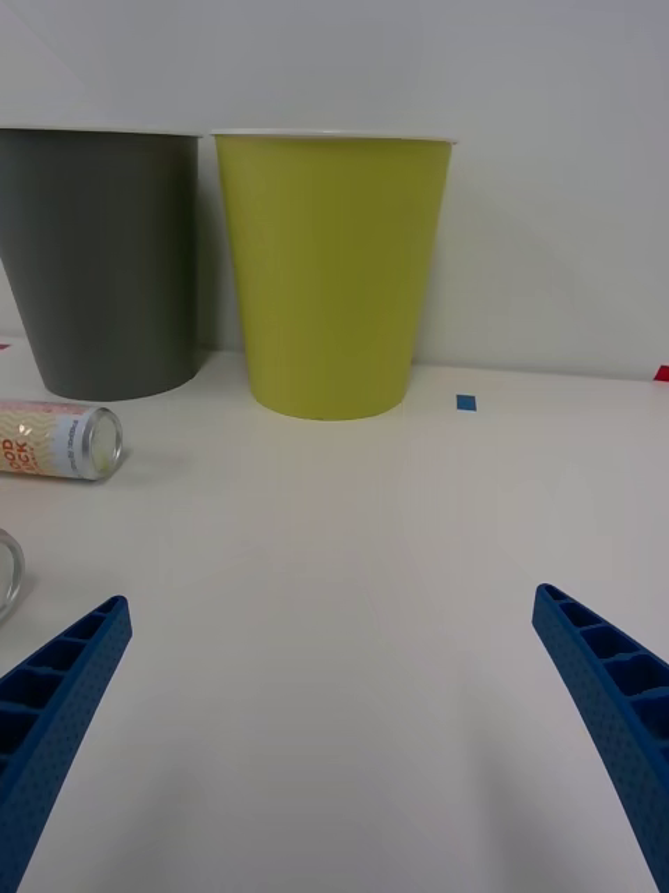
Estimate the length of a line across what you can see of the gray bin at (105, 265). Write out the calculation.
Physical size ~ 23.0 cm
Edge pixels: (96, 131), (105, 400)
Size in pixels = sqrt((105 - 96)**2 + (400 - 131)**2) = 269 px
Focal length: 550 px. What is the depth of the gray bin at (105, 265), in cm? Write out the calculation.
Distance from the camera = focal length * physical size / size in pixels = 550 * 23.0 / 269 = 47.0 cm
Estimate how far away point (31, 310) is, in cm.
48.7
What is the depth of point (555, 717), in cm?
24.0
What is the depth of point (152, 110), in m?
0.555
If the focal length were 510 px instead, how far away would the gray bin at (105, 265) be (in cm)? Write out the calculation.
Distance from the camera = focal length * physical size / size in pixels = 510 * 23.0 / 269 = 43.6 cm
